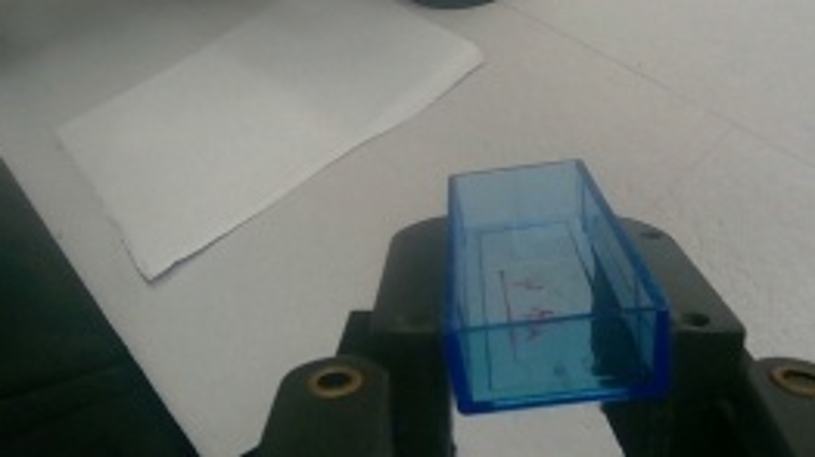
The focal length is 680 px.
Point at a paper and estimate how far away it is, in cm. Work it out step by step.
Pixel: (197, 147)
Edge pixels: (103, 205), (414, 15)
Apparent span = √((414 − 103)² + (205 − 15)²) = 364 px
Real span ≈ 14.9 cm
Distance from the camera = focal length × real span / apparent span = 680 × 14.9 / 364 = 27.8 cm
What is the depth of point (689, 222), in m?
0.216
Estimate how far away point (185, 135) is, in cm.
27.5
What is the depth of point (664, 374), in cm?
7.5
